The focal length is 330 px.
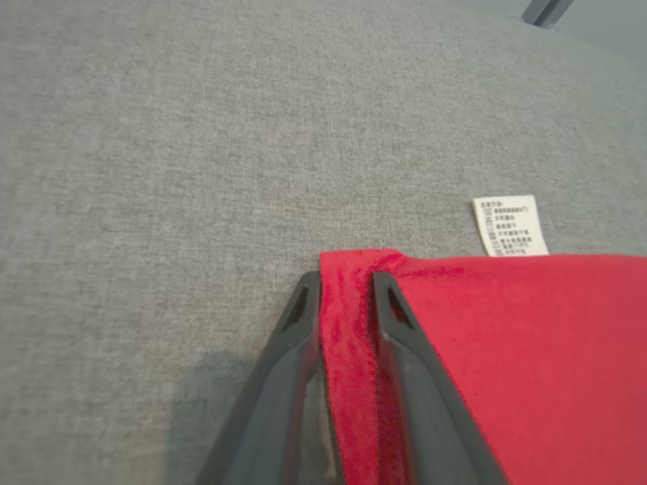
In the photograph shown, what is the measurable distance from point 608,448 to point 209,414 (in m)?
0.116

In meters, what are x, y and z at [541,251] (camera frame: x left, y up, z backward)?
(-0.083, -0.003, -0.118)

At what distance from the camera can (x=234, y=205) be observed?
4.16 inches

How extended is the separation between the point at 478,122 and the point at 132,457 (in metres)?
0.169

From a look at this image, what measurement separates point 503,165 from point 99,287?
0.150 m

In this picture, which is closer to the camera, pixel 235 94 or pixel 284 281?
pixel 284 281

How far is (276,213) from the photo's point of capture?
107 millimetres

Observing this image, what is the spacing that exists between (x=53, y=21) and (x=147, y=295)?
0.119 meters

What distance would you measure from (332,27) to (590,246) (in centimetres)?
15.3

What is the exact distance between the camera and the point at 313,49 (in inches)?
5.84

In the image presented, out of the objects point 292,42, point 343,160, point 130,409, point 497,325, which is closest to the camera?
point 130,409

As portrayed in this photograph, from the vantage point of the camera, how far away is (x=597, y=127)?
165mm

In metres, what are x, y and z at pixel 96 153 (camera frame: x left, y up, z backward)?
(0.069, 0.027, -0.106)

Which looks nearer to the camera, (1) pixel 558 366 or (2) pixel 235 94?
(1) pixel 558 366

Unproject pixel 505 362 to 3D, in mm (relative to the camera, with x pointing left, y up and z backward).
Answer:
(-56, -37, -94)

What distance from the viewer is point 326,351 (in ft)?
0.294

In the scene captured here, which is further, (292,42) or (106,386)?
(292,42)

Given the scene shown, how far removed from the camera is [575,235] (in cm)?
12.5

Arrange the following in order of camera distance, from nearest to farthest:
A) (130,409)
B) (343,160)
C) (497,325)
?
1. (130,409)
2. (497,325)
3. (343,160)

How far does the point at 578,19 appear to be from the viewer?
47.6cm

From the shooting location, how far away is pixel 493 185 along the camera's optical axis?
0.423 feet

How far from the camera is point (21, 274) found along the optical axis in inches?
3.45

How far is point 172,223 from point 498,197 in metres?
0.117
